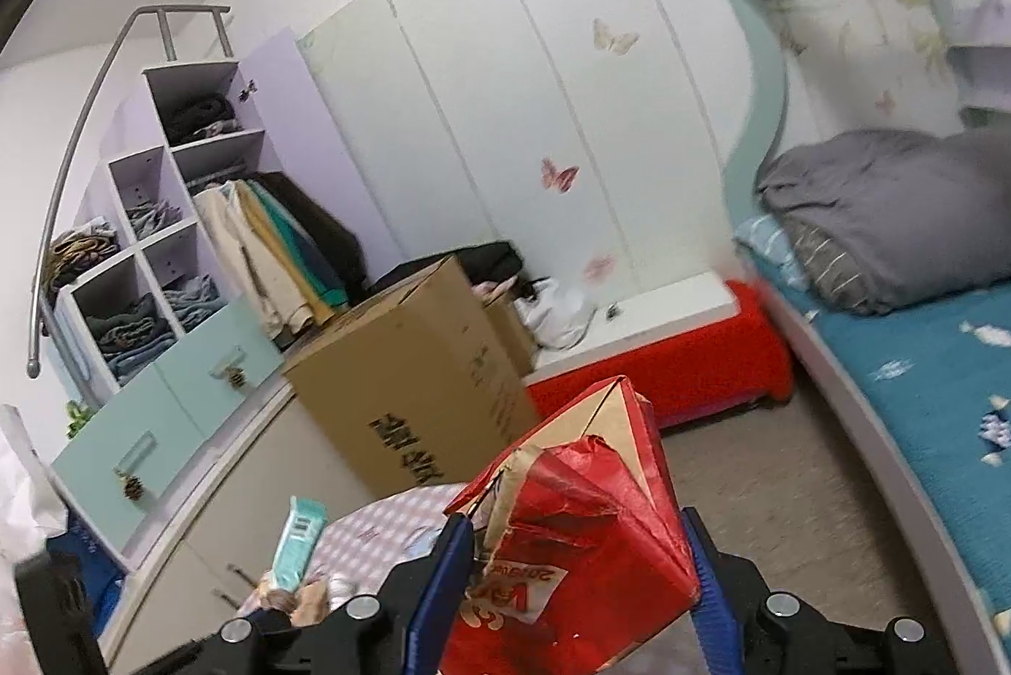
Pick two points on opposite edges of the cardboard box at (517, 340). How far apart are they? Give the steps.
Real size ≈ 24.3 cm
Endpoints: (495, 299), (533, 369)
Size in the image = √((533 - 495)² + (369 - 299)²) = 80 px
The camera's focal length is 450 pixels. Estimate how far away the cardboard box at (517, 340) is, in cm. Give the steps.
Depth = focal length · real size / size in the image = 450 · 24.3 / 80 = 136.7 cm
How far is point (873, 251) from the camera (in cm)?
76.2
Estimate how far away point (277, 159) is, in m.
1.198
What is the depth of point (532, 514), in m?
0.106
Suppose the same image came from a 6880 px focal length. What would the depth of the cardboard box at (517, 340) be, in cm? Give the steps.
Depth = focal length · real size / size in the image = 6880 · 24.3 / 80 = 2089.8 cm
